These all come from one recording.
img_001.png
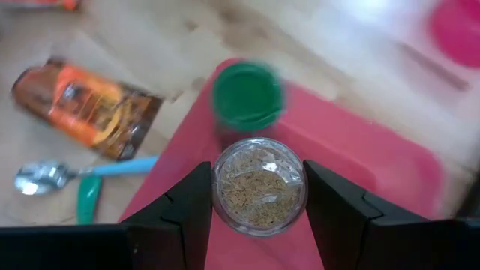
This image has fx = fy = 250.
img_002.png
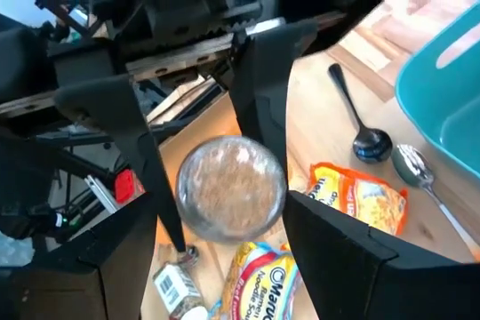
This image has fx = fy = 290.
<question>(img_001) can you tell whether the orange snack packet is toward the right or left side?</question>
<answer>left</answer>
